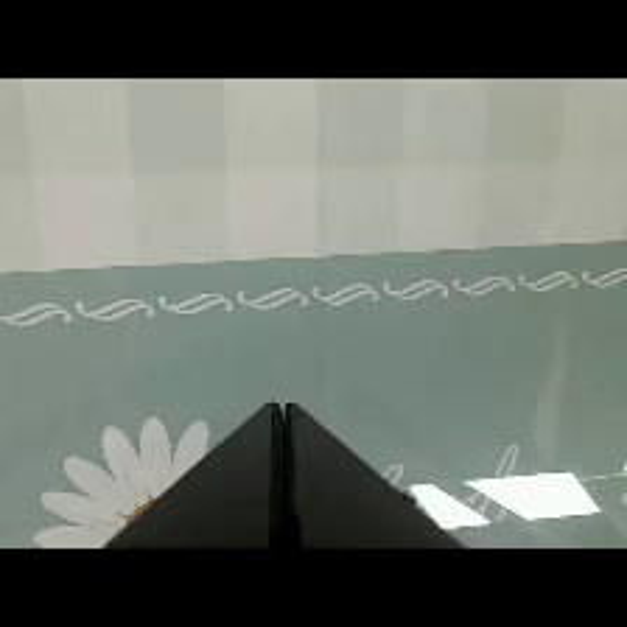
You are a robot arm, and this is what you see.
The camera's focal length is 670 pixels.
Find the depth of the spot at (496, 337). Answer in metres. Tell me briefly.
The range from the camera to the spot at (496, 337) is 0.340 m.
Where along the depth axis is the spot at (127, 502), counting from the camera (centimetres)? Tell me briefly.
Relative to the camera, the spot at (127, 502) sits at a depth of 31.9 cm.
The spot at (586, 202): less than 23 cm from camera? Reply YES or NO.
NO
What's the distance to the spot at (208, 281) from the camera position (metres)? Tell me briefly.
In camera coordinates, the spot at (208, 281) has a depth of 0.301 m.
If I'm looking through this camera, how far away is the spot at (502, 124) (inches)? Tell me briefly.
From where the picture was taken, the spot at (502, 124) is about 12.2 in away.
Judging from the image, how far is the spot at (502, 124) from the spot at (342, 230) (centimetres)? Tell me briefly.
distance from the spot at (502, 124) to the spot at (342, 230) is roughly 8.9 cm
